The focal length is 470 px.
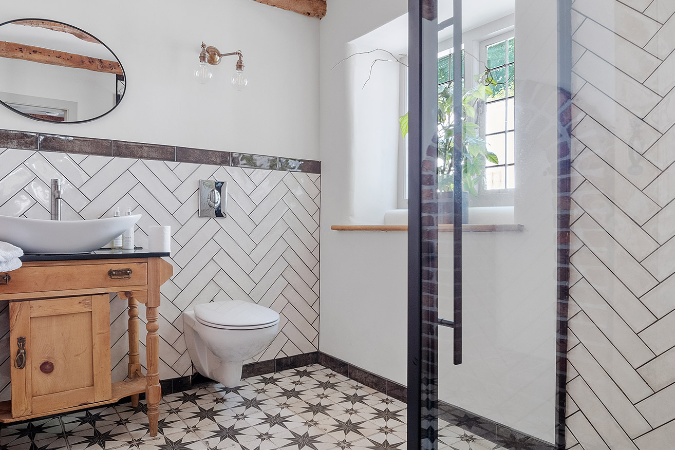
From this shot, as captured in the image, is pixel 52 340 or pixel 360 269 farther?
pixel 360 269

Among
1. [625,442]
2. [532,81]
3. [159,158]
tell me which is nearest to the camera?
[625,442]

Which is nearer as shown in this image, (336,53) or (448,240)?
(448,240)

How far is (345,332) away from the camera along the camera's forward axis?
3059 mm

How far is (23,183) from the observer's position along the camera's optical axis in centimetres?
221

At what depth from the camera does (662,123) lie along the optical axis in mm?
869

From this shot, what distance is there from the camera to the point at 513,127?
118 cm

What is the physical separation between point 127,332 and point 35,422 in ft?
1.91

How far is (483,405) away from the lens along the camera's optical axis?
4.03ft

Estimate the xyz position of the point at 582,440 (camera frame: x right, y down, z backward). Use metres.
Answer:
(0.54, 0.48, -1.08)

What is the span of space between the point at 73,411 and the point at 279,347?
1.33m

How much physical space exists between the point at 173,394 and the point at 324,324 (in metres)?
1.09

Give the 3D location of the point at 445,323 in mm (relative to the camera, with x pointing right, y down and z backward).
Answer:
(289, 268, -1301)

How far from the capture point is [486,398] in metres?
1.23

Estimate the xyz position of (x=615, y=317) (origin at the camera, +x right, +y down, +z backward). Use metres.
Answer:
(0.55, 0.18, -0.98)

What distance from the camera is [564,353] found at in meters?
1.10

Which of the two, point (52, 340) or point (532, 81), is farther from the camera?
point (52, 340)

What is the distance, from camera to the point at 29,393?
5.81 feet

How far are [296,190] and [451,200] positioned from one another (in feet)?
6.50

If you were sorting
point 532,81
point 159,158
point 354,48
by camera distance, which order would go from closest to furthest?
1. point 532,81
2. point 159,158
3. point 354,48

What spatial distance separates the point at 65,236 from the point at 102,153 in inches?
29.1

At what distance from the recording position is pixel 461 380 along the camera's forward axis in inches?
50.0

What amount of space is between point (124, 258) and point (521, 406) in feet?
5.38
